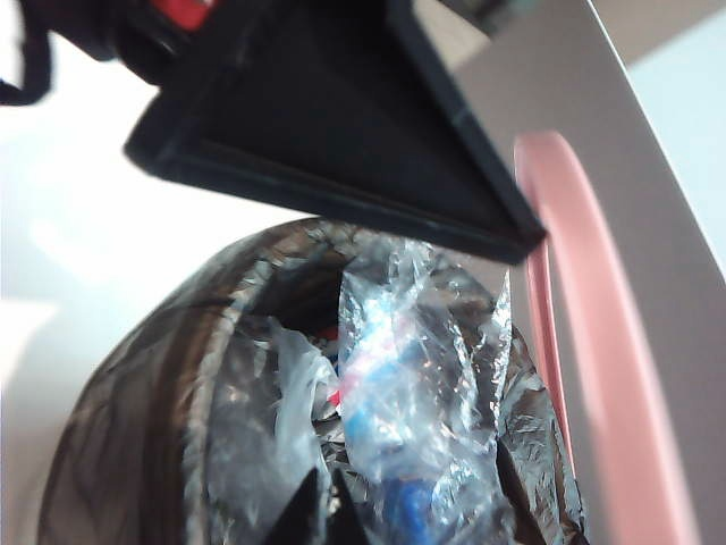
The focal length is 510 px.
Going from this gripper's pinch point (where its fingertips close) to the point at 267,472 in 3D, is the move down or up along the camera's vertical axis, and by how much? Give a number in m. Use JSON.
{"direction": "down", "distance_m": 0.032}

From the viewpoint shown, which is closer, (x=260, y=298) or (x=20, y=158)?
(x=260, y=298)

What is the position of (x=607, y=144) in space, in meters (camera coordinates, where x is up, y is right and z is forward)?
(0.146, 0.275, 0.600)

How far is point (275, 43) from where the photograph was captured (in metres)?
0.082

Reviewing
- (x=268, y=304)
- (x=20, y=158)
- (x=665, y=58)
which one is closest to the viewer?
(x=268, y=304)

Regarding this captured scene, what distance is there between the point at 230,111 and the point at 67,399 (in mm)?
363

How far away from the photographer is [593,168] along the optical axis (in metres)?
0.610

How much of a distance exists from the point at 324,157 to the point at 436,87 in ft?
0.075

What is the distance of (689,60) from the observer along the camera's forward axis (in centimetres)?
163.4

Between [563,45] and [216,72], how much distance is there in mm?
677

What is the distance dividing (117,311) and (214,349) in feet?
0.948

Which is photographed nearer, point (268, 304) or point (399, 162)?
point (399, 162)

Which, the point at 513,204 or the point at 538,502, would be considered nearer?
the point at 513,204

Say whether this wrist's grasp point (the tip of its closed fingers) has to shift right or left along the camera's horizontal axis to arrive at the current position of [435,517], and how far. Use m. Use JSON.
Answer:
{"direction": "right", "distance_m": 0.034}

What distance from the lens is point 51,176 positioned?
420mm

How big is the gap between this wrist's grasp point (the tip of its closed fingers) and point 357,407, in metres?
0.121

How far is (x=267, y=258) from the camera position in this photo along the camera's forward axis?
0.203 meters

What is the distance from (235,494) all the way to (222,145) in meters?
0.134

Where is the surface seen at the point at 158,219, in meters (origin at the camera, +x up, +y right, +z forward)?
(0.047, -0.194, 0.476)

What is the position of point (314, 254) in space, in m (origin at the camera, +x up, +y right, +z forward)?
(0.007, -0.024, 0.229)

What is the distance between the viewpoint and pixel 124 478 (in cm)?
16.5

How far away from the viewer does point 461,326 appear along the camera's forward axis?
0.740 feet

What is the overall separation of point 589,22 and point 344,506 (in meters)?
0.685

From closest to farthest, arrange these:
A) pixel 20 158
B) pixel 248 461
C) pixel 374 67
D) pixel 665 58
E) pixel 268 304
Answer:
pixel 374 67 < pixel 248 461 < pixel 268 304 < pixel 20 158 < pixel 665 58

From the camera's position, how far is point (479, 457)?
20.5 cm

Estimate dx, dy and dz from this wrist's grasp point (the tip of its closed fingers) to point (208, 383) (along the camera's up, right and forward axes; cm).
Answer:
(0.1, -4.2, 6.9)

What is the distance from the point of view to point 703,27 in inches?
62.45
